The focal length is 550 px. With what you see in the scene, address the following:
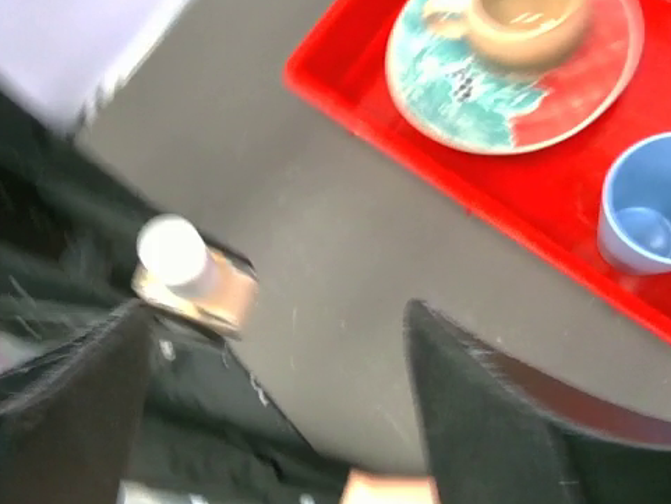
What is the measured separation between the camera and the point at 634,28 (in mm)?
488

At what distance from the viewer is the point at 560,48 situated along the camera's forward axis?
456 millimetres

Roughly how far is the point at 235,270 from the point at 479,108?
41.2cm

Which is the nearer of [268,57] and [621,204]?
[621,204]

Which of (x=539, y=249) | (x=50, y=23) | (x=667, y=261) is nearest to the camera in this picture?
(x=667, y=261)

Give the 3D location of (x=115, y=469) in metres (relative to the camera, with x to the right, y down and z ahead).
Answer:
(-0.048, 0.047, 0.116)

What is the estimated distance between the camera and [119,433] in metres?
0.12

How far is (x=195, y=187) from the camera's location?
619 millimetres

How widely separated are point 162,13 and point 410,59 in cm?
38.7

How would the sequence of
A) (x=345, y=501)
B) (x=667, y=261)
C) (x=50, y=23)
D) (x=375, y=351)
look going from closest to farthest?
(x=667, y=261)
(x=345, y=501)
(x=375, y=351)
(x=50, y=23)

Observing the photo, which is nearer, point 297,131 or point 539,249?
point 539,249

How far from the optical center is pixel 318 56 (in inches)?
21.17

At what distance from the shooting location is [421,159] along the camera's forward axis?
0.47 meters

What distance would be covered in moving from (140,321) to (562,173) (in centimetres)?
45.9

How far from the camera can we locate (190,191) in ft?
2.03

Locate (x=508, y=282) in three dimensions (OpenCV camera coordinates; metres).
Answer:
(0.154, 0.027, 0.503)

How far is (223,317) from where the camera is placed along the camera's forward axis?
172mm

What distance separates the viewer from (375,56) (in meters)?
0.58

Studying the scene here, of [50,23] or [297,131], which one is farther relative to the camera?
[50,23]

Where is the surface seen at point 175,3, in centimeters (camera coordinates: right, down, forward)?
(-21.8, -33.8, 71.5)

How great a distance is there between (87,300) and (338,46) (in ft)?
1.49

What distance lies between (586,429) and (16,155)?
15.8cm

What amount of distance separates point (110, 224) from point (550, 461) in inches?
5.64
